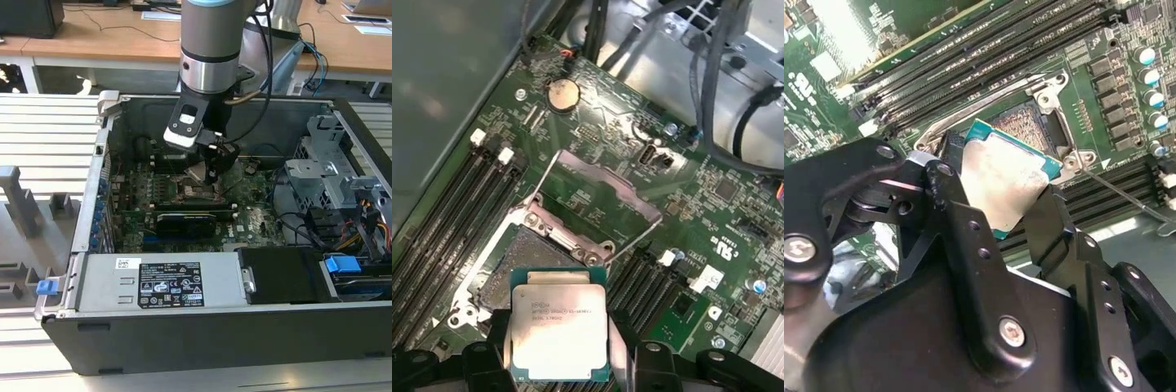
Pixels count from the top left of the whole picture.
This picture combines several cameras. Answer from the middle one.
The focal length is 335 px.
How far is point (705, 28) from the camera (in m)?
0.222
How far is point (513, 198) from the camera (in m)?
0.217
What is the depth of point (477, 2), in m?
0.144
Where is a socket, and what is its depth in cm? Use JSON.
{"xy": [523, 257], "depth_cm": 21.2}
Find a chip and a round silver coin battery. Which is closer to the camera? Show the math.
Chip: at (557, 331), depth ≈ 15.1 cm
Round silver coin battery: at (564, 95), depth ≈ 21.3 cm
Compare the depths: 15.1 < 21.3
Closer to the camera: chip
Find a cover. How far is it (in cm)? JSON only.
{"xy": [618, 183], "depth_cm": 21.6}
